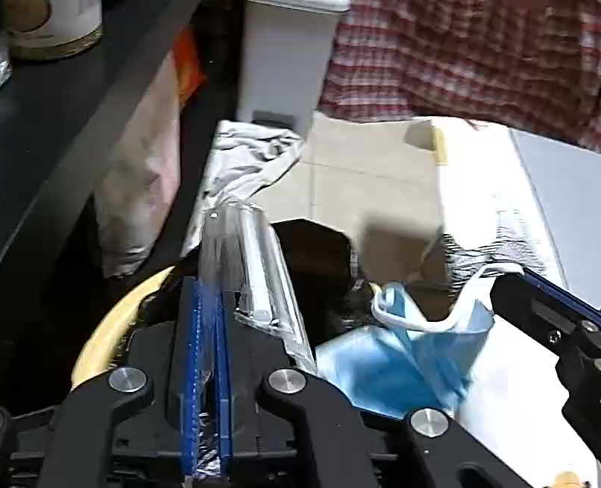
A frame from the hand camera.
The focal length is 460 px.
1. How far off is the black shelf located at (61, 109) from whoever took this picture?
about 7.7 inches
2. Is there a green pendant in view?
no
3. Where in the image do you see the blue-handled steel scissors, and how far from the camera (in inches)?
No blue-handled steel scissors in view, so I can't say.
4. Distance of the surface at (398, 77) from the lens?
about 41.8 inches
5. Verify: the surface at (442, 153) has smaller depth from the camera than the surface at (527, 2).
yes
